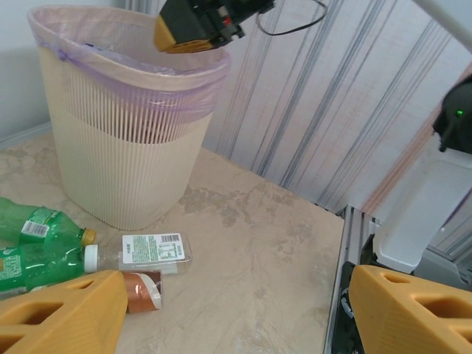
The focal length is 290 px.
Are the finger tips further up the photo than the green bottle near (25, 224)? no
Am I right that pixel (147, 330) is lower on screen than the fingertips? yes
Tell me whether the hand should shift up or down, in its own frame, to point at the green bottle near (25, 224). down
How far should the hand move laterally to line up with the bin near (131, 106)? left 12.8 centimeters
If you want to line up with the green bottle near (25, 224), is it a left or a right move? left
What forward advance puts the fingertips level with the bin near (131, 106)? 28.3 centimeters
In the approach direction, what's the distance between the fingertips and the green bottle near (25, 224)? 26.1 centimeters
